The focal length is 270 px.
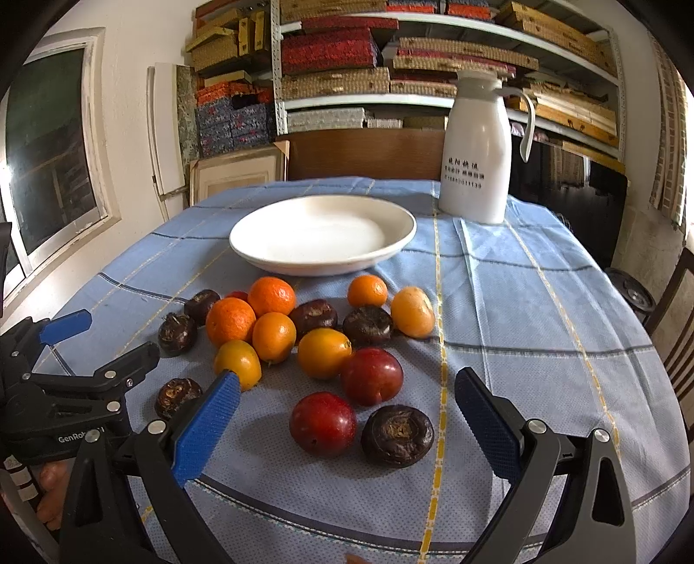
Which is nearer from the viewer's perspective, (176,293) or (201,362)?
(201,362)

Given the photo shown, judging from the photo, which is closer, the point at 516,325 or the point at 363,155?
the point at 516,325

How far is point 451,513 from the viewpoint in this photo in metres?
0.105

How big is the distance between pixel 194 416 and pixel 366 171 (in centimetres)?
129.1

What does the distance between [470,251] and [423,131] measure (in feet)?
3.261

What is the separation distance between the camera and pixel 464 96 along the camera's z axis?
1.145ft

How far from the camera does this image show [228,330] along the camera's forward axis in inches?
7.59

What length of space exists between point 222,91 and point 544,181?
2394 mm

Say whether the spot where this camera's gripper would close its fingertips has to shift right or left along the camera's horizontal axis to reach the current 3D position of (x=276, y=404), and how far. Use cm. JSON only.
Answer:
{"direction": "left", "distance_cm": 5.2}

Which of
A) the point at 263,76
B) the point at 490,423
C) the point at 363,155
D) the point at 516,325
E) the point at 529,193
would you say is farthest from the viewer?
the point at 529,193

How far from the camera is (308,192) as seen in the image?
0.621 meters

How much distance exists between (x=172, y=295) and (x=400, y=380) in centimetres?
29.6

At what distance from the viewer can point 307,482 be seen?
5.04 inches

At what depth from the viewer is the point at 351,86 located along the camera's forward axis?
961 mm

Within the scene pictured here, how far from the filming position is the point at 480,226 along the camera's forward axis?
42.5 centimetres

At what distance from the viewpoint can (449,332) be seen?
0.229m

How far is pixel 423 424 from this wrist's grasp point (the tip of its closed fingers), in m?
0.058

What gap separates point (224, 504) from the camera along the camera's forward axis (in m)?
0.110

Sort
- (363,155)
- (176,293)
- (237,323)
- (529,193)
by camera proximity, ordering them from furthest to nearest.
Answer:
(529,193)
(363,155)
(176,293)
(237,323)

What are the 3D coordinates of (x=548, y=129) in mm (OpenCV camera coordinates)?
(1000, -834, 851)

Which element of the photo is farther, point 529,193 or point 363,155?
point 529,193

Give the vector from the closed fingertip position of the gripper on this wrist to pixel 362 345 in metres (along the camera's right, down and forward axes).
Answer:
(0.010, 0.003, 0.080)

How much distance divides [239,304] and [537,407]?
0.251m

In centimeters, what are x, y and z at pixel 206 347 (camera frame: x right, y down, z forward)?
(-13.2, 4.8, 22.1)

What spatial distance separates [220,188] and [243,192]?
2.625ft

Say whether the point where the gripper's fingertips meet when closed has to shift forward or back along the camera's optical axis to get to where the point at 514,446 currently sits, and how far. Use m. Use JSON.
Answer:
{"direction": "back", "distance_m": 0.070}

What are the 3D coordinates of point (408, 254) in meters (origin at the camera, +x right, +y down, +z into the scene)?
(0.079, -0.055, 0.345)
